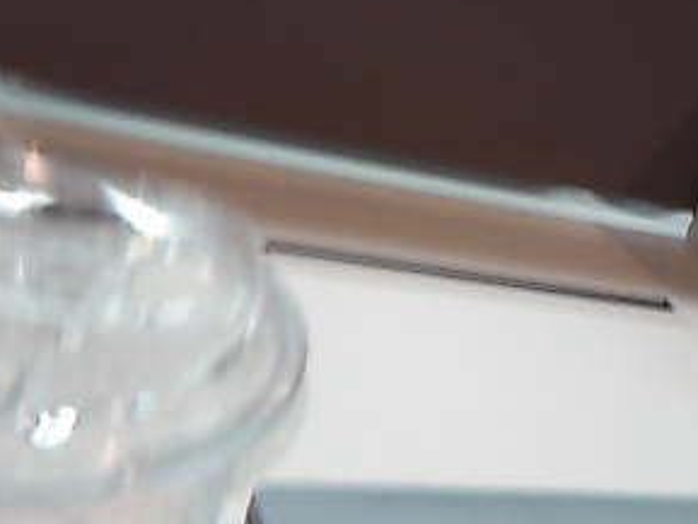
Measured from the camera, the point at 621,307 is 63.2 cm away.
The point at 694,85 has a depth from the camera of 72.1 cm.
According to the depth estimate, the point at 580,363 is 54.2 cm from the camera.
